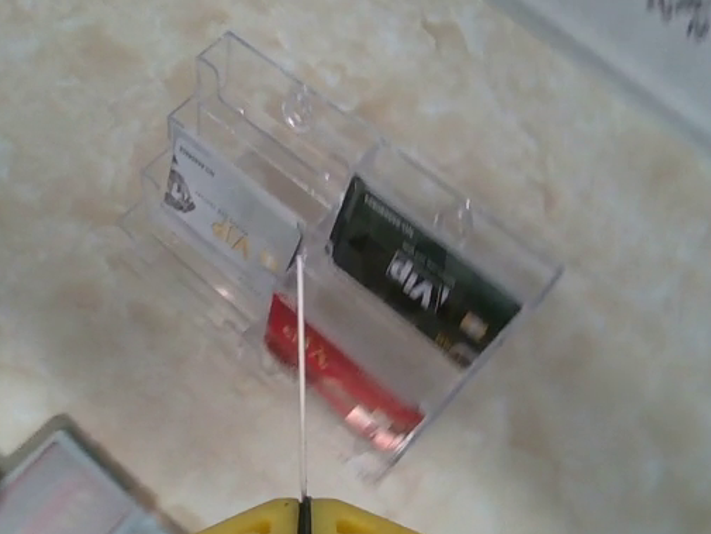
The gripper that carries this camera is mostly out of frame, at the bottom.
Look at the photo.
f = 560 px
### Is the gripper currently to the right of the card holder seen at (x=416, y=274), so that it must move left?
no

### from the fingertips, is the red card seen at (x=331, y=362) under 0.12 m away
no

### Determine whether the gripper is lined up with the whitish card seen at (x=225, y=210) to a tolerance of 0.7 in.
no

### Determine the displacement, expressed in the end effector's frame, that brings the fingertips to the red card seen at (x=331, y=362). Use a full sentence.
In the end effector's own frame, reaching the red card seen at (x=331, y=362) takes a move of 1.4 cm to the right, 6.4 cm down and 16.4 cm forward.

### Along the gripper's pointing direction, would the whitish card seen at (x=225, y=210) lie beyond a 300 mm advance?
no

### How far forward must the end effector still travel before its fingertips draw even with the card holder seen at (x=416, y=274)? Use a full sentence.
Depth-wise, along the approach, the card holder seen at (x=416, y=274) lies in front of the fingers by 16.5 cm.

